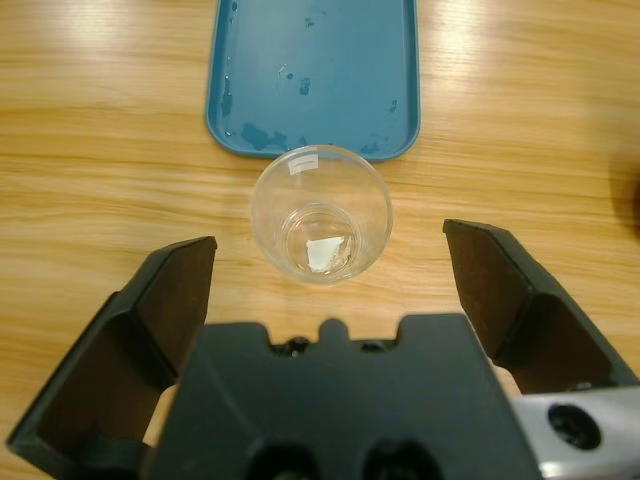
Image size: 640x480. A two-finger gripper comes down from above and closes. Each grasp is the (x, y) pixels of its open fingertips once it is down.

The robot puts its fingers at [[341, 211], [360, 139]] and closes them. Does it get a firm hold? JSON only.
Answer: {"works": true}

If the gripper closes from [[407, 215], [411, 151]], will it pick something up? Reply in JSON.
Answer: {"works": false, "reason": "misses"}

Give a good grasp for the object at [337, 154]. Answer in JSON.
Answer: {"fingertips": [[248, 266], [299, 240]]}

